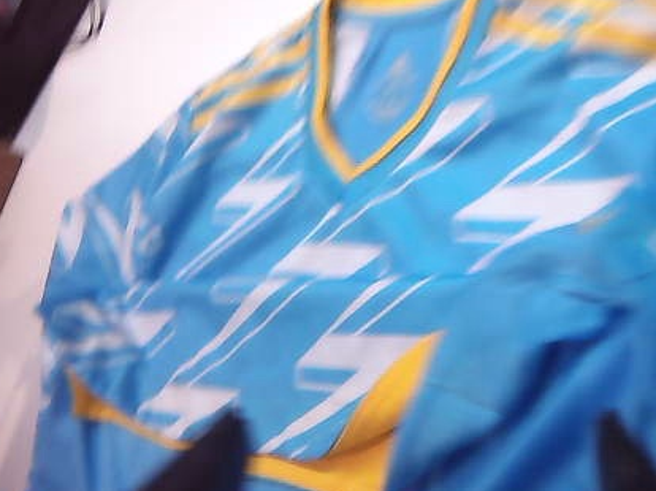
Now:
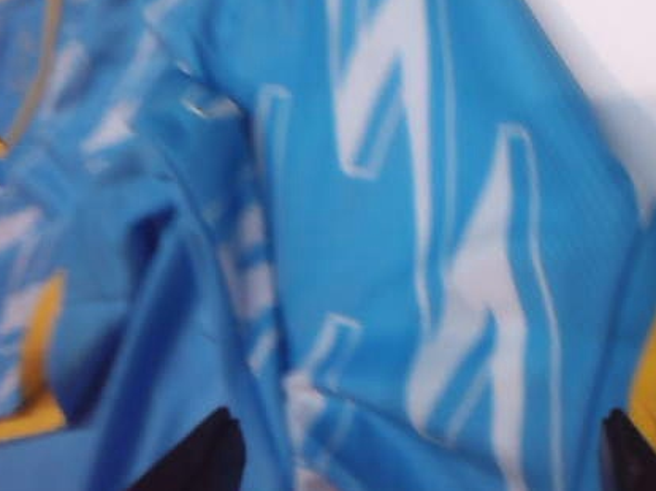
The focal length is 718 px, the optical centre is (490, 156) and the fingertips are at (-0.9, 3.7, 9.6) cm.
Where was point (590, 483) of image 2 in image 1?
out of view
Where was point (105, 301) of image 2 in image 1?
[473, 403]
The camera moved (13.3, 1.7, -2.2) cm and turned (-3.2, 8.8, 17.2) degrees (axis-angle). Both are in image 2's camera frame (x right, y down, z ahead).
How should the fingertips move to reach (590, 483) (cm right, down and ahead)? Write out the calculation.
In image 1: out of view, so can't triangulate
Estimated depth ≈ 17.8 cm
Right of the camera = (x − centre x) × depth / focal length = (590 − 490) × 17.8 / 718 = 2.5 cm
Down from the camera = (y − centre y) × depth / focal length = (483 − 156) × 17.8 / 718 = 8.1 cm
Offset = (right, down, depth) − fingertips = (2.5, 8.1, 17.8) − (-0.9, 3.7, 9.6) = (3.4, 4.4, 8.2) cm
Between the fingers? no
